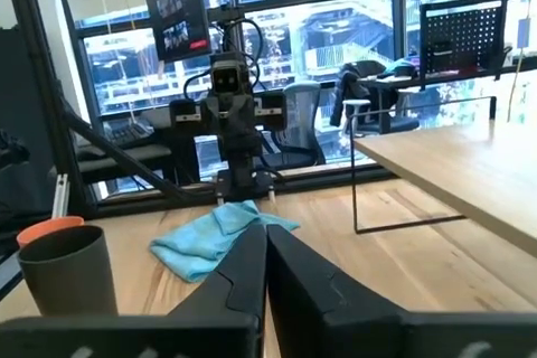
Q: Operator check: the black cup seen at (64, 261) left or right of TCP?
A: I'd say left.
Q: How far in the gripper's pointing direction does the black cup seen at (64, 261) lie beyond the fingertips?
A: 0.17 m from the fingertips.
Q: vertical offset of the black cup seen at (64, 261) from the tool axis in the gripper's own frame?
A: Move the gripper 0.12 m down.
